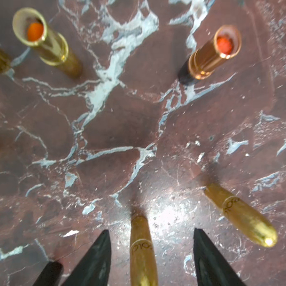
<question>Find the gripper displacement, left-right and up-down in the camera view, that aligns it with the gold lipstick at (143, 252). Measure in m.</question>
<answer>left: 0.006 m, then down: 0.031 m</answer>
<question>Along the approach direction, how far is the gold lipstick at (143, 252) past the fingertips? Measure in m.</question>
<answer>0.009 m</answer>
